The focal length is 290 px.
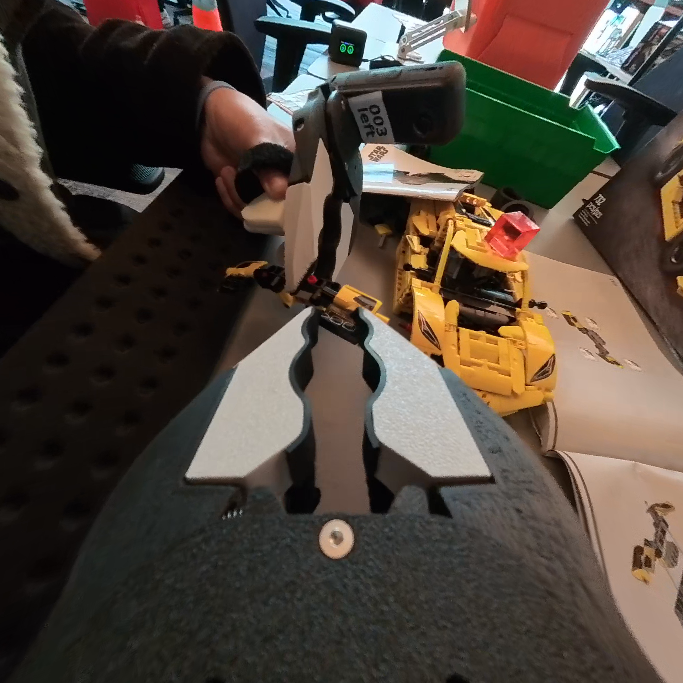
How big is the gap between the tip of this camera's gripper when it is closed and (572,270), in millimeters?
387

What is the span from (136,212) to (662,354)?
59.6cm

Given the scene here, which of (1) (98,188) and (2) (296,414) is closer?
(2) (296,414)

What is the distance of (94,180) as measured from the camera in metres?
0.31

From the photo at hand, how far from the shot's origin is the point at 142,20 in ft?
6.78

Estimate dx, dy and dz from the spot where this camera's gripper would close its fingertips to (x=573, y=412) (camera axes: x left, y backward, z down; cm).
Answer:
(-18.8, -8.0, 7.3)

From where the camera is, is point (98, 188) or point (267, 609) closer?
point (267, 609)

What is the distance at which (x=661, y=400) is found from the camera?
266 millimetres

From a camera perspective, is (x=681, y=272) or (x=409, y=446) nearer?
(x=409, y=446)

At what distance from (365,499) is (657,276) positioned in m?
0.45

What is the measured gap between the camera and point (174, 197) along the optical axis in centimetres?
25.0

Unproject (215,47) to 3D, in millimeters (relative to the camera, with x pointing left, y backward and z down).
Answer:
(96, -218, -224)

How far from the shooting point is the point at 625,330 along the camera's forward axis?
1.082 ft

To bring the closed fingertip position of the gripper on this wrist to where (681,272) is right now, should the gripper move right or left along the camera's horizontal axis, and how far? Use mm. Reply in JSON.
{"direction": "right", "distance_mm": 399}

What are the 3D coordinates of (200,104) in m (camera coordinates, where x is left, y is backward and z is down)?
(0.109, -0.221, -0.183)

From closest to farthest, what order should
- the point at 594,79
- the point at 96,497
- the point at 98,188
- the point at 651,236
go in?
the point at 96,497 < the point at 98,188 < the point at 651,236 < the point at 594,79

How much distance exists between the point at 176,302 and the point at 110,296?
0.125 feet

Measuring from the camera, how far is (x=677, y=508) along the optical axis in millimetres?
206

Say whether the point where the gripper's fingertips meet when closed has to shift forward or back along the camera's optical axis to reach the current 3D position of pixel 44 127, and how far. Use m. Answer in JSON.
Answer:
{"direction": "forward", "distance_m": 0.099}

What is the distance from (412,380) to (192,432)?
0.06m

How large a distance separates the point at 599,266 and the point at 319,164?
445mm

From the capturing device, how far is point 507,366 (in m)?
0.21

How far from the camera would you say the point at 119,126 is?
0.25 m

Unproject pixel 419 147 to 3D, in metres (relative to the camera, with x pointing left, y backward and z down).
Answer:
(-0.121, -0.443, -0.299)

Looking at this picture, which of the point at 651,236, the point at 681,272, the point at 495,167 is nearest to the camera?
the point at 681,272

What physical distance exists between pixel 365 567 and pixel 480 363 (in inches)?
7.52

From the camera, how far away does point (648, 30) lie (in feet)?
7.24
